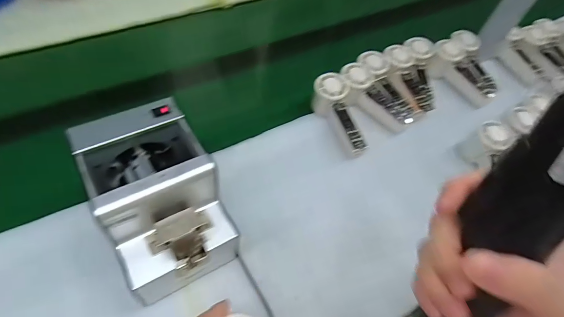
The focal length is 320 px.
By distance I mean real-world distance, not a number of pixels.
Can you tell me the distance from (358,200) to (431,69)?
39.4 cm

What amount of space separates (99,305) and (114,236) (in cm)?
10.8

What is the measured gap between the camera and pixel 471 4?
3.369 feet

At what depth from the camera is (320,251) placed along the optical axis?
0.461 meters

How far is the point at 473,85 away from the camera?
0.676 m

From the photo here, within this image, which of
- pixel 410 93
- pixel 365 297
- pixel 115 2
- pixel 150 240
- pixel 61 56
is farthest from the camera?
pixel 115 2

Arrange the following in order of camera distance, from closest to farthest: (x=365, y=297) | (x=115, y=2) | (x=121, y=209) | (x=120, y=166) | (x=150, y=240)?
(x=121, y=209) → (x=150, y=240) → (x=120, y=166) → (x=365, y=297) → (x=115, y=2)

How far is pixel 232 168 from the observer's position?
0.505 meters

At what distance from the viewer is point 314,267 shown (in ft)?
1.484

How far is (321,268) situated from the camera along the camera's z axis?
45.0 cm

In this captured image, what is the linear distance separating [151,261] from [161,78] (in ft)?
2.409

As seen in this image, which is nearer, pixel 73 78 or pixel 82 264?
pixel 82 264

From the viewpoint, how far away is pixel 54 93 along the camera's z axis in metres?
0.724

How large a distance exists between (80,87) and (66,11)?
17.9cm

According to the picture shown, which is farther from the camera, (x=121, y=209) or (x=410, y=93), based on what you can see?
(x=410, y=93)

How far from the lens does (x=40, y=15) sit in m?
0.709

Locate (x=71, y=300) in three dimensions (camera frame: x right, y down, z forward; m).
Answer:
(-0.253, 0.172, 0.362)

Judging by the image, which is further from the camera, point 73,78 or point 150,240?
point 73,78

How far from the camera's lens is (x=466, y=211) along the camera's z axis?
184 millimetres

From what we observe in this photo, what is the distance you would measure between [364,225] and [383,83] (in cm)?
30.5

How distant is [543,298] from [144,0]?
1.003 m

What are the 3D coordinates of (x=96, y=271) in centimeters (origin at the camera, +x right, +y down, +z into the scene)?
(-23.2, 14.2, 37.9)

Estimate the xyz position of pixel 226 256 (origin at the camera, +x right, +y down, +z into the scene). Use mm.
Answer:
(-73, 128, 407)
